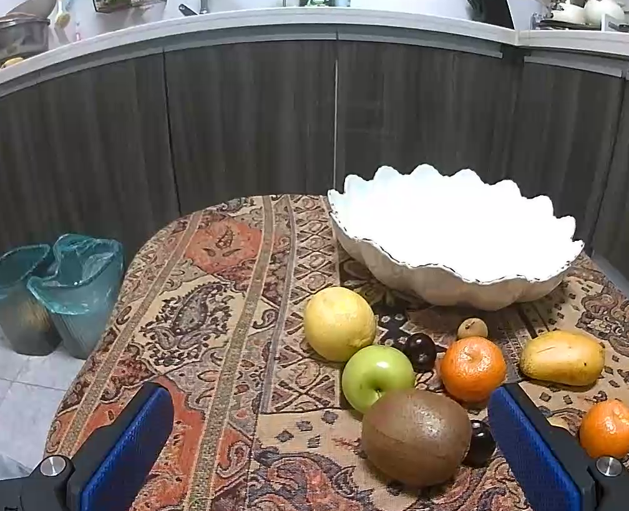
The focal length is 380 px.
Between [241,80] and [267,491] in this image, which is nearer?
[267,491]

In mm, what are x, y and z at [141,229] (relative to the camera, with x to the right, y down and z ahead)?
(-471, -75, 975)

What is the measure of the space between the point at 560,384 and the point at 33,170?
124.1 centimetres

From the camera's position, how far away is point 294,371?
0.910 ft

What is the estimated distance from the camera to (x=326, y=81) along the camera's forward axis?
80.2cm

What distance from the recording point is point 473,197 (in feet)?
1.617

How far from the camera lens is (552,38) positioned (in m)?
0.574

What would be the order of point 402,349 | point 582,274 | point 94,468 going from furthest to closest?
1. point 582,274
2. point 402,349
3. point 94,468

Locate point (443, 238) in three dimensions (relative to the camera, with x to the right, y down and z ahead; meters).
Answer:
(0.160, -0.022, 0.459)

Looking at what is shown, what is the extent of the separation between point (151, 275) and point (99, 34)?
54.21 inches

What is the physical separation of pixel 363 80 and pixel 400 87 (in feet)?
0.288

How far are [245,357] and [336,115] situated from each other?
27.09 inches

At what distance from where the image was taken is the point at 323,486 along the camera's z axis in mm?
194

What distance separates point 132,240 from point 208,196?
27.0 centimetres

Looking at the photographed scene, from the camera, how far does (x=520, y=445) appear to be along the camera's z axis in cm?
8.1

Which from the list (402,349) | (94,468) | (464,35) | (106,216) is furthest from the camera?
(106,216)

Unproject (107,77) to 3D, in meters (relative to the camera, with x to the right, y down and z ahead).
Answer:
(-0.511, -0.443, 0.771)

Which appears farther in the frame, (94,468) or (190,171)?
(190,171)

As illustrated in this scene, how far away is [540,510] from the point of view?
6.3 cm

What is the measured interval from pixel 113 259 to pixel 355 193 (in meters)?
0.753

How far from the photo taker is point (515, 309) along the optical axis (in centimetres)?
34.2

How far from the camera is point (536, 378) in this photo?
0.828 ft

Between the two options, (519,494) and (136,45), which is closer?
(519,494)
